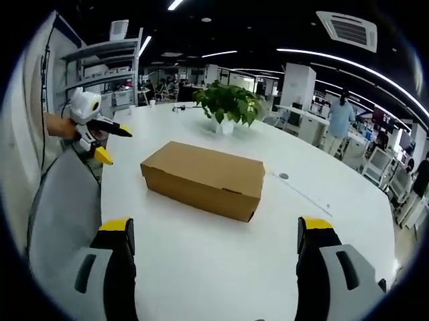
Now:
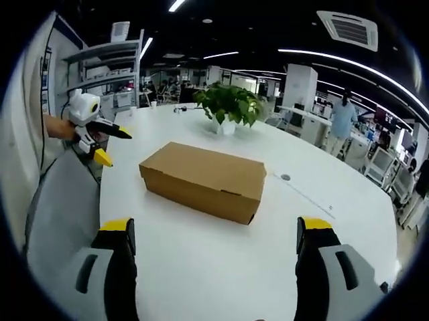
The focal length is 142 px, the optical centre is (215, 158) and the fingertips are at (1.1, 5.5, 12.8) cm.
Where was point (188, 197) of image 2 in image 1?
[190, 196]
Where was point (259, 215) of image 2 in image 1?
[258, 213]
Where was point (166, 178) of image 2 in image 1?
[168, 177]
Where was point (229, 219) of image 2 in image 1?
[230, 217]
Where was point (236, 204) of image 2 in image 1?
[237, 202]
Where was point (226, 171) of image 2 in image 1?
[226, 170]
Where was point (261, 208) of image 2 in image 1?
[260, 206]
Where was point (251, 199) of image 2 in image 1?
[251, 197]
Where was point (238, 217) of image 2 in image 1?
[239, 214]
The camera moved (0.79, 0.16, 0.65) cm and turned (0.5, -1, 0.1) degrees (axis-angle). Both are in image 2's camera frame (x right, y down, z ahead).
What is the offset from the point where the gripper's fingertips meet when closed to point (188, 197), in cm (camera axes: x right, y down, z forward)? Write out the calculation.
In image 1: (190, 196)
Lens distortion: small
Corrected for the turn = (190, 196) rotated by (-0.5, 1, -0.1) degrees = (193, 197)
Shift in x = 193 - 188 = 5 px, too small to triangulate
Estimated depth ≈ 31.4 cm
Right of the camera ≈ -6.1 cm
Down from the camera ≈ 9.1 cm
Offset = (right, down, depth) - fingertips = (-6.1, 9.1, 31.4) - (1.1, 5.5, 12.8) = (-7.2, 3.6, 18.6) cm
Between the fingers? no
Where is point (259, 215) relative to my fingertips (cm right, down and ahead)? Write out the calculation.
In image 1: (258, 213)
Lens distortion: small
Corrected for the turn = (258, 213) rotated by (-0.5, 1, -0.1) degrees = (261, 215)
Shift in x = 261 - 259 = 2 px, too small to triangulate
Estimated depth ≈ 32.6 cm
Right of the camera ≈ 11.1 cm
Down from the camera ≈ 14.6 cm
Offset = (right, down, depth) - fingertips = (11.1, 14.6, 32.6) - (1.1, 5.5, 12.8) = (10.0, 9.1, 19.8) cm
Between the fingers? no
